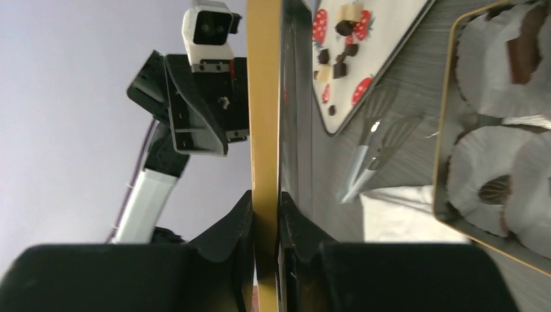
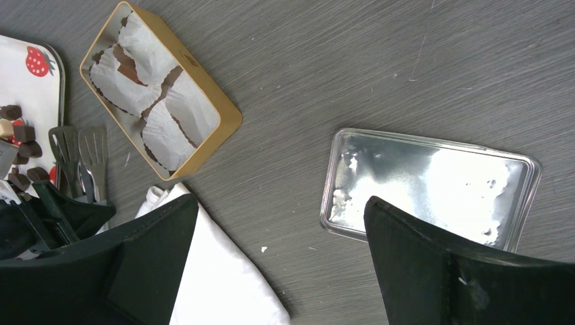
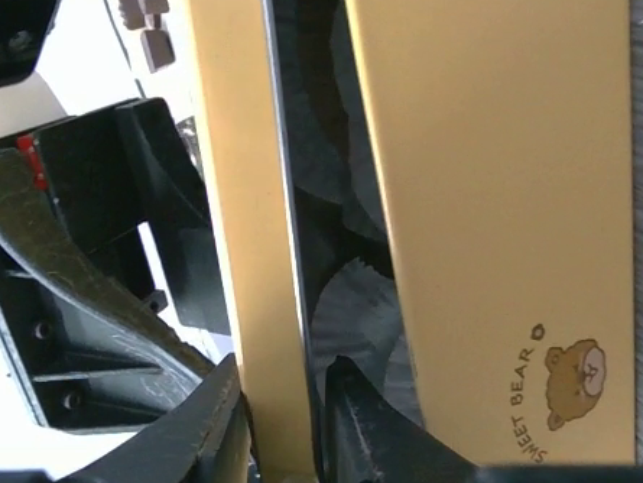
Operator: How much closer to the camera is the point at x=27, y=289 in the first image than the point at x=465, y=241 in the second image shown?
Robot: 2.3 in.
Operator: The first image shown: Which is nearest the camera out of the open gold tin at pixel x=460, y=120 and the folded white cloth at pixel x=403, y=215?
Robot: The open gold tin.
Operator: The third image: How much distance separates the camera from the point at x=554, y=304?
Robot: 4.5 in.
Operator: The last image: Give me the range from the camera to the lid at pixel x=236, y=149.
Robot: 4.1 in.
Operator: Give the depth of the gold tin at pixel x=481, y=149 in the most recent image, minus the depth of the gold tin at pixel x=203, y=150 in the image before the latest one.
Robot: -9.7 in.
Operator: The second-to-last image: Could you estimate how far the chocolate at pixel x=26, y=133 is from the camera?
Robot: 18.4 in.
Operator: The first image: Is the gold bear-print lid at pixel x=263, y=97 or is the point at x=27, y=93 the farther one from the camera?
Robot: The point at x=27, y=93.
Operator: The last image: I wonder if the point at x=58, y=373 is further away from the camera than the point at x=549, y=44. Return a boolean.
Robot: True
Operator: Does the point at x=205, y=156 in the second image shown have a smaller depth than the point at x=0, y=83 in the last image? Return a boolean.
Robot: False
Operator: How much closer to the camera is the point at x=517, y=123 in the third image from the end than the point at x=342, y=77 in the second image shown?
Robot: 3.2 in.
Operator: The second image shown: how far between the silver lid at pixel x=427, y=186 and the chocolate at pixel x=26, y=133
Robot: 23.4 in.
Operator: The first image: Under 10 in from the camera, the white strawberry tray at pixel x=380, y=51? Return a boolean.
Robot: False
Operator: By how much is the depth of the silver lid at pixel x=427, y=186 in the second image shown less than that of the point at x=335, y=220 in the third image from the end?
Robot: 11.6 in.
